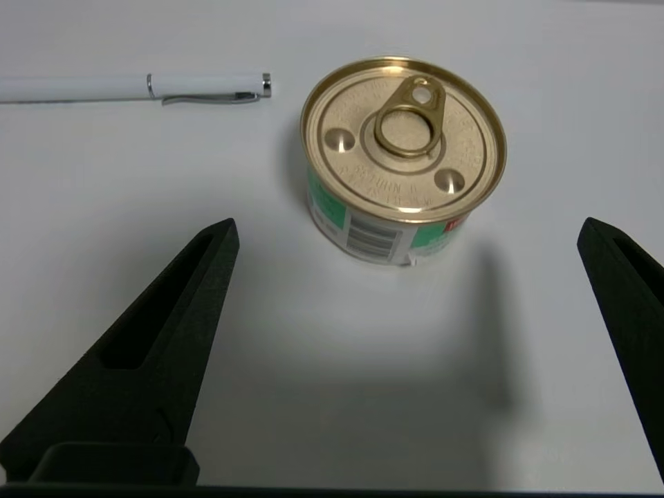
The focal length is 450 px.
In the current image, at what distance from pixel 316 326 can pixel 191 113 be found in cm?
10.8

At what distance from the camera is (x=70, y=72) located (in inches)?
7.97

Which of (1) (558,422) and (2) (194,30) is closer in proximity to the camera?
(1) (558,422)

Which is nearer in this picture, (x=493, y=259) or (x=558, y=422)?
(x=558, y=422)

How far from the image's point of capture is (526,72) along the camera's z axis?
228mm

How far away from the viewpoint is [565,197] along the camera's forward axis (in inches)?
7.52

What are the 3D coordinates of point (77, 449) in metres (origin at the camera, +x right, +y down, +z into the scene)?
(-0.034, 0.027, 0.063)

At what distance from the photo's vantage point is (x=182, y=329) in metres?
0.091

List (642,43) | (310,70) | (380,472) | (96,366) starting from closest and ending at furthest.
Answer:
(96,366) < (380,472) < (310,70) < (642,43)

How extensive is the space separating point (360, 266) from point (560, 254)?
8.4 centimetres

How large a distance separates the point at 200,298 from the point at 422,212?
72 mm

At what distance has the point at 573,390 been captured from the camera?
0.152 m

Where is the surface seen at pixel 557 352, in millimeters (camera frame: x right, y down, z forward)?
(83, 38, 158)

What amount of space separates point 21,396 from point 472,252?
0.158m

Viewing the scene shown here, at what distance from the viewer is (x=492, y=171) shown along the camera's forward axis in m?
0.147

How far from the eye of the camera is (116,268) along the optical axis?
0.162m

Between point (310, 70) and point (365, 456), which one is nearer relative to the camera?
point (365, 456)

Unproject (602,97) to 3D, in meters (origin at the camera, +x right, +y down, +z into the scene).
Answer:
(0.141, -0.079, 0.224)

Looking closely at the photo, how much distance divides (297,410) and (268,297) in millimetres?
40

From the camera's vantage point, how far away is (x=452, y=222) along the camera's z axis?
0.469ft

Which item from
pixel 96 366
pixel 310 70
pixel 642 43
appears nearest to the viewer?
pixel 96 366

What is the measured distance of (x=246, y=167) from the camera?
0.610ft

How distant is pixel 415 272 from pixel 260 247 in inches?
2.31
